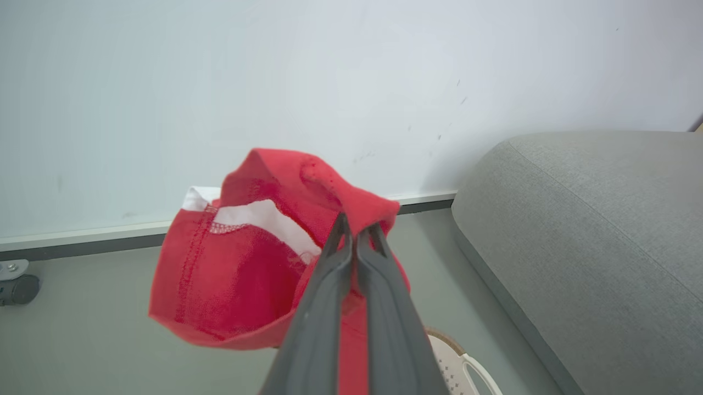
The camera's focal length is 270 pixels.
- Can you tell how much farther the camera is from pixel (302, 127) than from pixel (360, 26)?
- 3.4 inches.
- farther from camera: pixel (618, 136) or pixel (212, 129)?
- Pixel (618, 136).
- What depth would a depth sensor at the camera report for the white painted wall located at (329, 82)?
- 18.3 inches.
- dist pixel (68, 74) to the white painted wall located at (329, 82)?
- 15.0 inches.
- Which of the two, pixel (68, 74) or pixel (402, 223), is further from the camera?
- Pixel (402, 223).
- What's the depth of pixel (296, 78) in this frame?
- 17.5 inches.
- Estimate the distance that separates pixel (402, 223) and pixel (296, 78).
- 18.0 inches.
